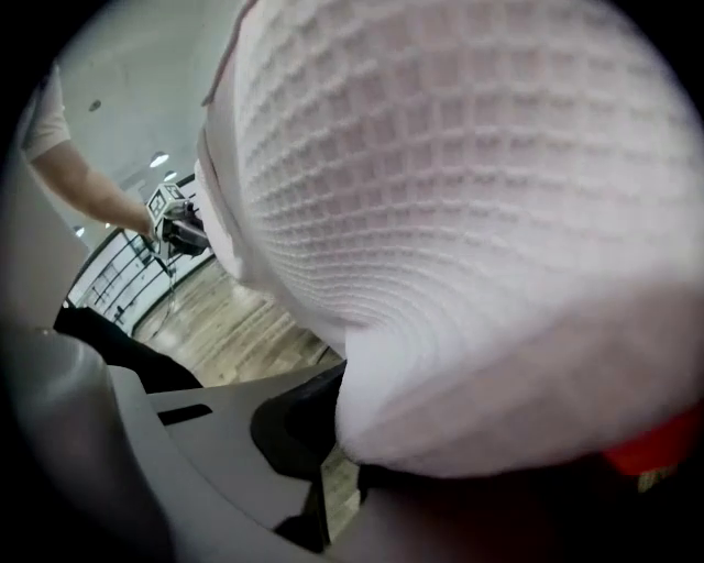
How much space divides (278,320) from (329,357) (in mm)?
397

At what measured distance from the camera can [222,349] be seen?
77.8 centimetres

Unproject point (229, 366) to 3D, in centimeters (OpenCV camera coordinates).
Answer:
(-69.8, 46.7, 70.0)

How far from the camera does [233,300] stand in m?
1.06

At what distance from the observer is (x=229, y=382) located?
0.64 meters

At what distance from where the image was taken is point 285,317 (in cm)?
90.1

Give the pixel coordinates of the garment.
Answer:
(461, 275)

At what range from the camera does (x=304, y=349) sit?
29.20 inches

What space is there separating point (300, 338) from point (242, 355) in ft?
1.16

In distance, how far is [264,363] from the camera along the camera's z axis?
703 mm

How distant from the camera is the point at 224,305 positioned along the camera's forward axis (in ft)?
3.42

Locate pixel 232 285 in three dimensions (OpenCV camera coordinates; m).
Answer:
(-1.061, 0.046, 1.199)

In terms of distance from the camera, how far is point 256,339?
2.655 ft

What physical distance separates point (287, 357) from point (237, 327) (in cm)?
46.1
